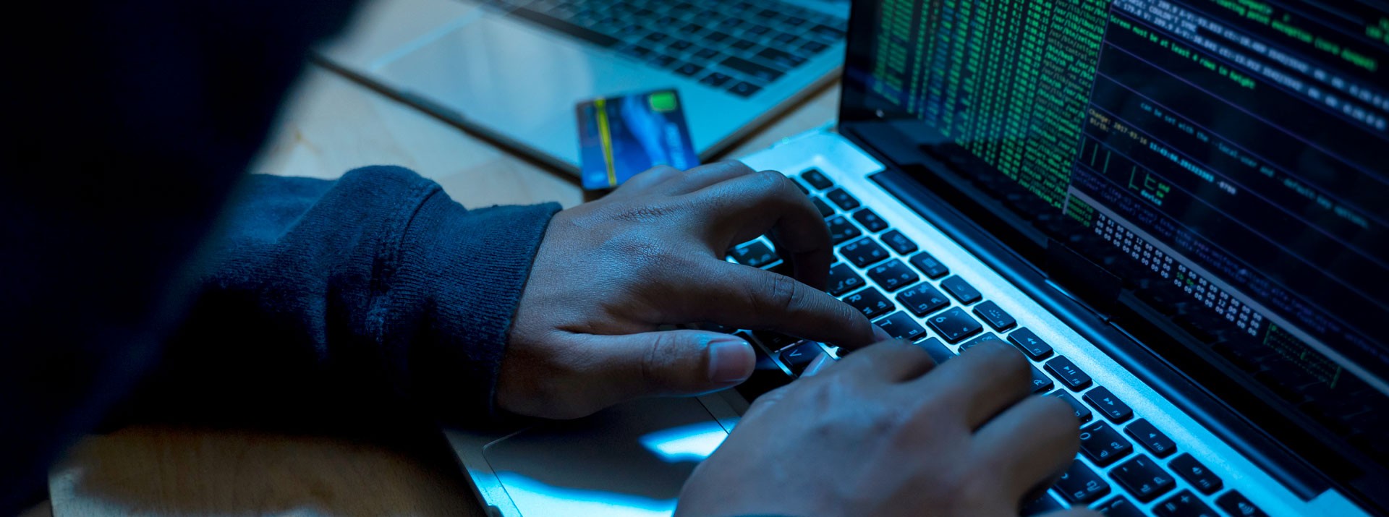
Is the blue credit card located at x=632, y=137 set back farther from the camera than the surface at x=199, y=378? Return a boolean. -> true
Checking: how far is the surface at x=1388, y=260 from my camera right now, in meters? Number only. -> 0.331
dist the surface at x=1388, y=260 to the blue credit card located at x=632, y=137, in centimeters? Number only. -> 34.0
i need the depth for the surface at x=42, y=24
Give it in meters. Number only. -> 0.254
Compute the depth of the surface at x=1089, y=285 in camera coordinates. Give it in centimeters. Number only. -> 43.8
